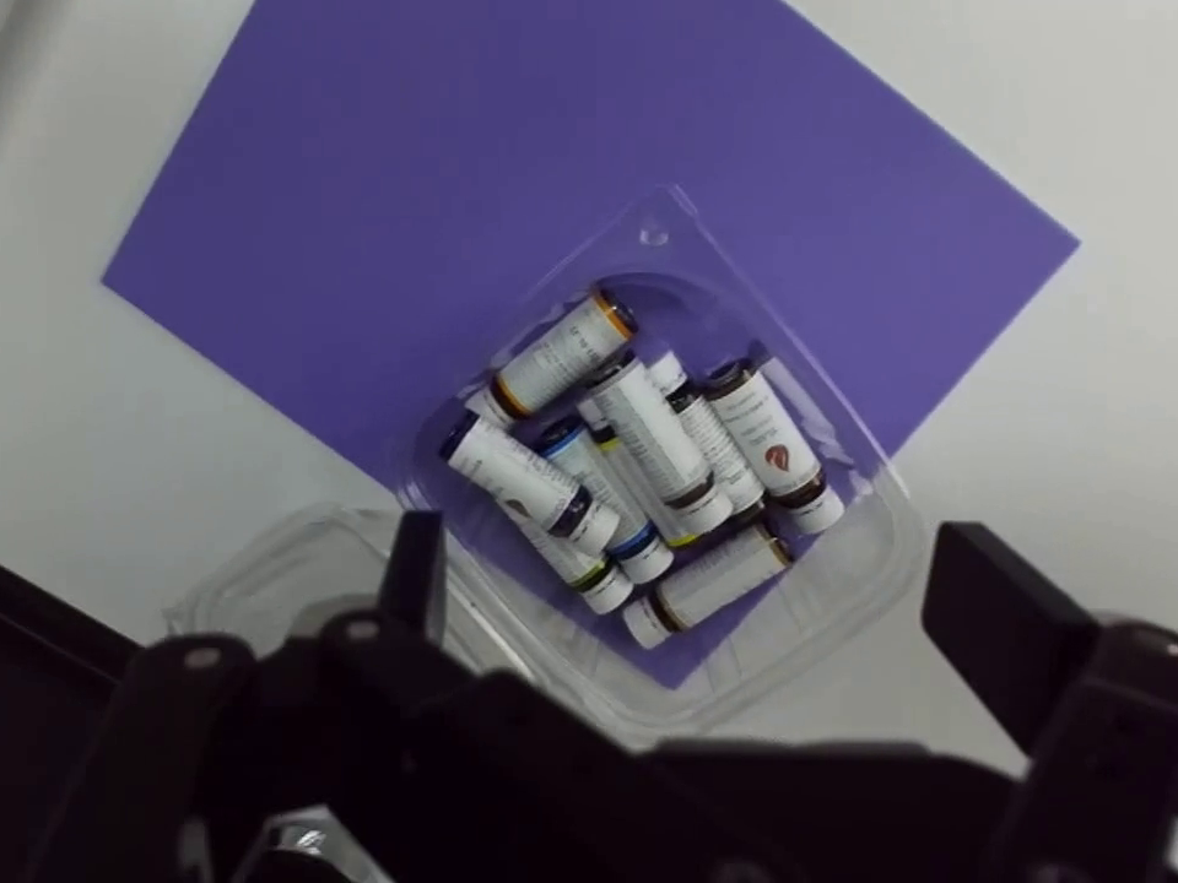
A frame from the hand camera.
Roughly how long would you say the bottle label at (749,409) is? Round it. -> 5 cm
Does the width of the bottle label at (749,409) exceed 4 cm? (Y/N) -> N
